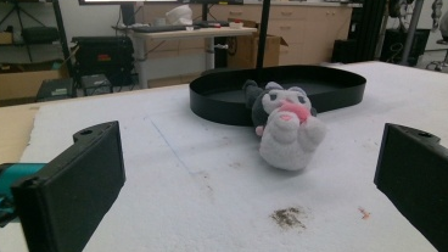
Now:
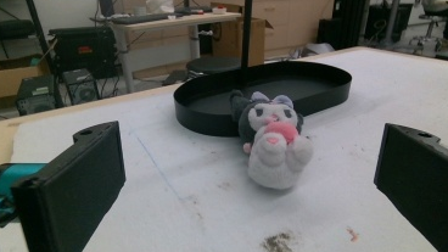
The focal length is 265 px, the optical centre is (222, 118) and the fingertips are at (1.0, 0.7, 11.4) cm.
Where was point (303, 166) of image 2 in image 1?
[316, 146]
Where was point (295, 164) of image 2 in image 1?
[307, 143]
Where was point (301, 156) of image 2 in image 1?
[313, 135]
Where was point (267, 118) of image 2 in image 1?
[280, 101]
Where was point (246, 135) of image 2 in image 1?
[259, 119]
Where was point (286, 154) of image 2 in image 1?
[299, 132]
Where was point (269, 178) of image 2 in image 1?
[280, 156]
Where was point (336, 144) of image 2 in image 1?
[349, 137]
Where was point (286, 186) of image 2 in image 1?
[298, 167]
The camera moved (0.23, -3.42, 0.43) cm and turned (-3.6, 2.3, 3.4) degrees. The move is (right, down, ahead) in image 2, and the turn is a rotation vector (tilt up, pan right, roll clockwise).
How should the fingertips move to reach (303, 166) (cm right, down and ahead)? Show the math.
In image 1: (316, 146)
Lens distortion: small
With the camera's turn undone = (316, 146) rotated by (3.6, -2.3, -3.4) degrees = (305, 124)
Shift in y = 124 - 166 = -42 px
Pixels from centre = 124 - 118 = 6 px
Depth = (focal length * move down - pixels from centre * move ahead) / shift = (265 * (-3.42) - 6 * 0.43) / (-42) = (-906.3 - 2.58) / (-42) = -908.88 / (-42) = 21.6 cm
Right of the camera = (x - centre x) * depth / focal length = (303 - 222) * 21.6 / 265 = 6.6 cm
Down from the camera = (y - centre y) * depth / focal length = (166 - 118) * 21.6 / 265 = 3.9 cm
From the fingertips = (right, down, depth) - fingertips = (6.6, 3.9, 21.6) - (1.0, 0.7, 11.4) = (5.6, 3.2, 10.2) cm
Is that point where the fingertips would close? no
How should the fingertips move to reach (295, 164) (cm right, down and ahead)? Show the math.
In image 1: (307, 143)
Lens distortion: small
With the camera's turn undone = (307, 143) rotated by (3.6, -2.3, -3.4) degrees = (296, 121)
Shift in y = 121 - 164 = -43 px
Pixels from centre = 121 - 118 = 3 px
Depth = (focal length * move down - pixels from centre * move ahead) / shift = (265 * (-3.42) - 3 * 0.43) / (-43) = (-906.3 - 1.29) / (-43) = -907.59 / (-43) = 21.1 cm
Right of the camera = (x - centre x) * depth / focal length = (295 - 222) * 21.1 / 265 = 5.8 cm
Down from the camera = (y - centre y) * depth / focal length = (164 - 118) * 21.1 / 265 = 3.7 cm
From the fingertips = (right, down, depth) - fingertips = (5.8, 3.7, 21.1) - (1.0, 0.7, 11.4) = (4.8, 3.0, 9.7) cm
Is that point where the fingertips would close? no
